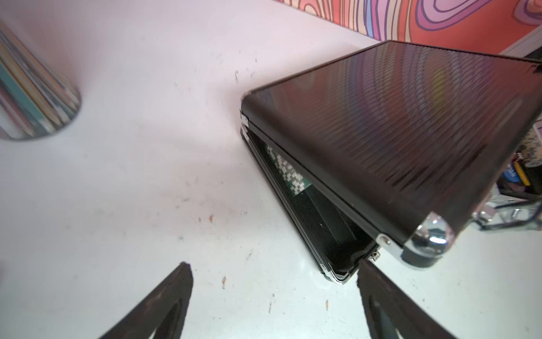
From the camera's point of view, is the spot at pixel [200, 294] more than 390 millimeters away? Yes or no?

no

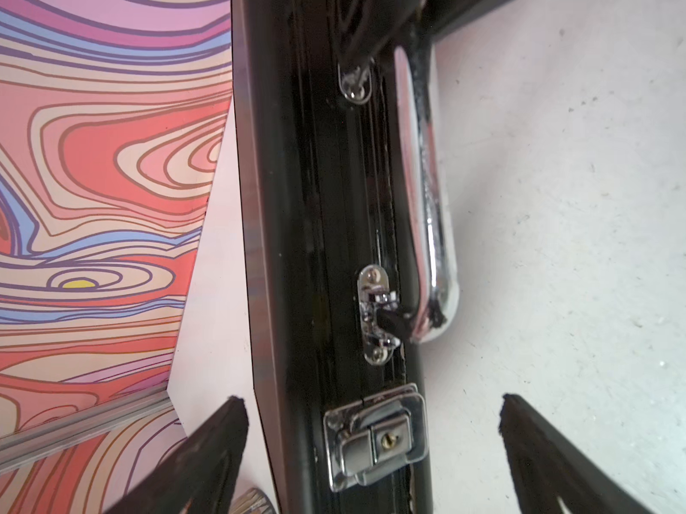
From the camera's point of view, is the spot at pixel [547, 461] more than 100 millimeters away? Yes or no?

no

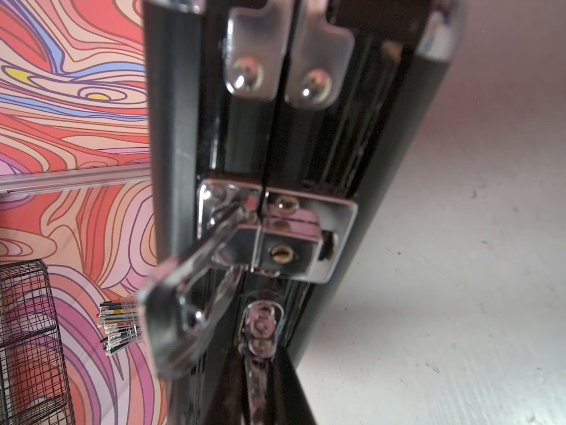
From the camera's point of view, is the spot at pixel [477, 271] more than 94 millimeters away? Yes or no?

yes

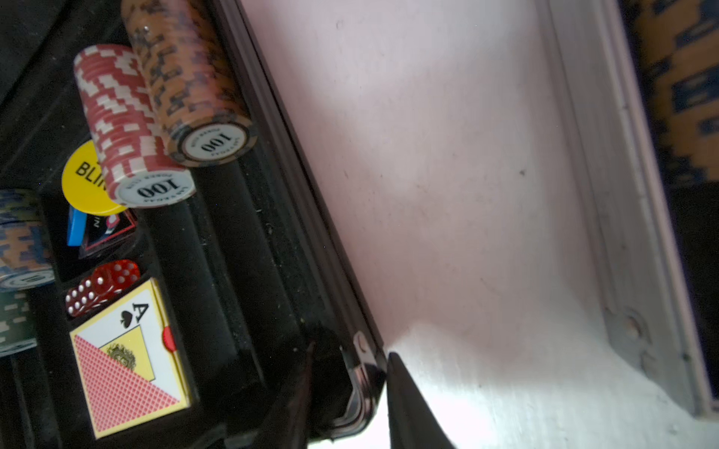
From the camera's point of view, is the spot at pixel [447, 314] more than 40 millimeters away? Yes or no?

yes

